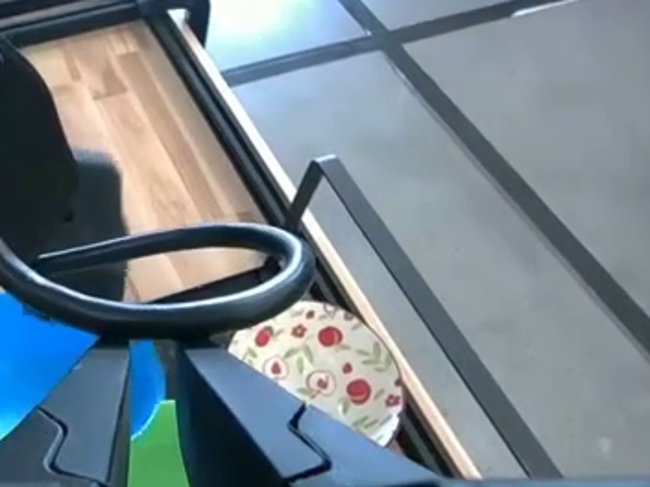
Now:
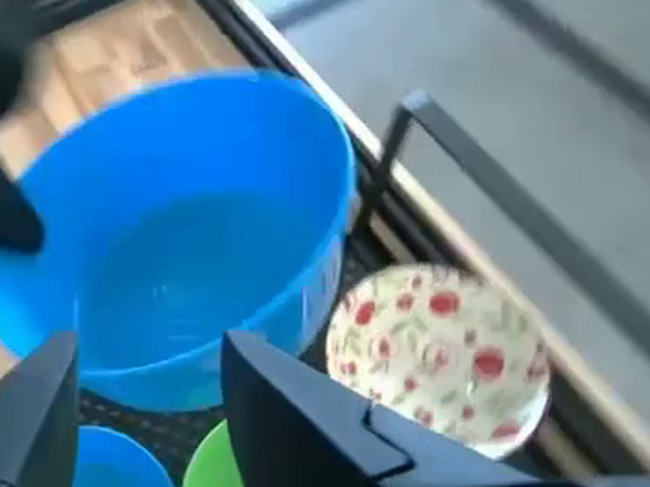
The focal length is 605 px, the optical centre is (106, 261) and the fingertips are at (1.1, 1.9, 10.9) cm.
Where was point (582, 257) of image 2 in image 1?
[441, 317]
